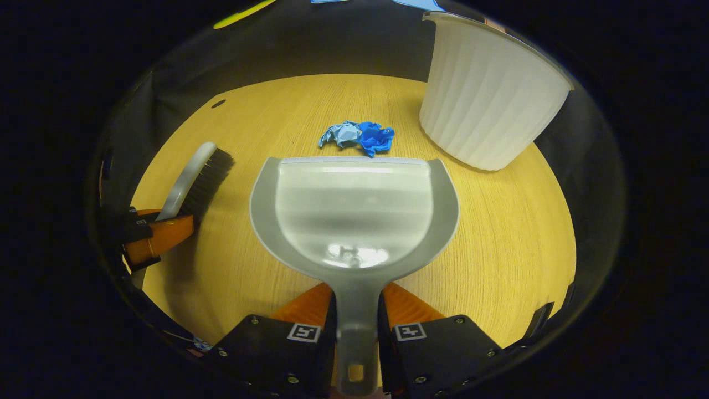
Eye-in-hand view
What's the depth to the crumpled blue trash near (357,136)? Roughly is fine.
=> Depth: 0.21 m.
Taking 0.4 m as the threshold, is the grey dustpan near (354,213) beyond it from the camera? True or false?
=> false
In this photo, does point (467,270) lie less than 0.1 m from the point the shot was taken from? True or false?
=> false
